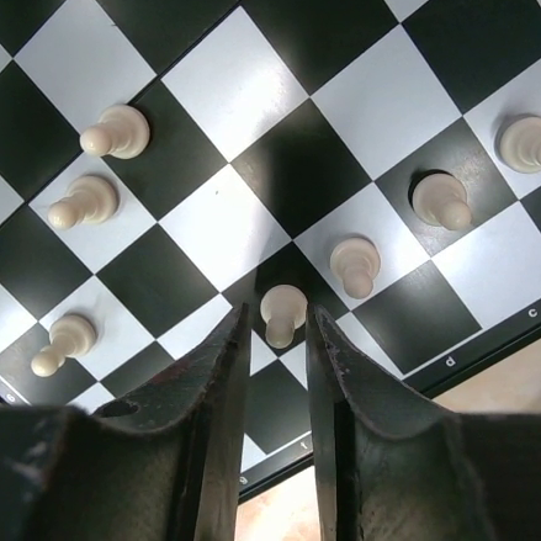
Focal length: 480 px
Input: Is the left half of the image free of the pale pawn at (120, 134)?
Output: no
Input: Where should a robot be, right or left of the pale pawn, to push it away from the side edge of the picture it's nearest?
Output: left
